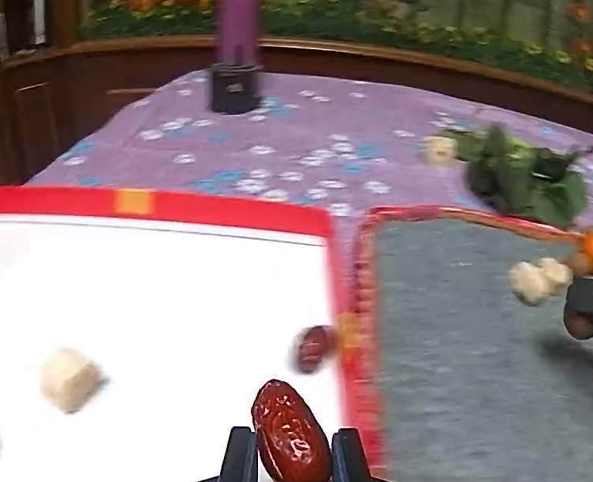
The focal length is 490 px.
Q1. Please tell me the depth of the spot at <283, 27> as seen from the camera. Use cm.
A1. 140.8 cm, roughly.

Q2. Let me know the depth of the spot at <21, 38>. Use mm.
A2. Looks like 1385 mm.

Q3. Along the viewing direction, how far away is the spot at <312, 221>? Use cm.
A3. About 33.7 cm.

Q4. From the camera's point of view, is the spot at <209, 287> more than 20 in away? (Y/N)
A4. N.

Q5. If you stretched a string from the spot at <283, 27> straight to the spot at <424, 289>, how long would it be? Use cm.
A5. I'd say 131.0 cm.

